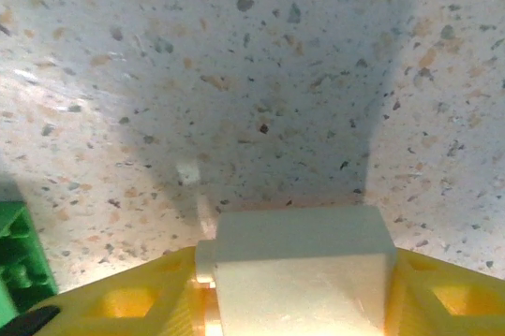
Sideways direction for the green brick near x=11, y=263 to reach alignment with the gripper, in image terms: right.
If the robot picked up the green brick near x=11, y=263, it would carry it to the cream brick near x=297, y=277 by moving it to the right in the frame.
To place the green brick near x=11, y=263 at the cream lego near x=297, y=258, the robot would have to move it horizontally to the right in the image.
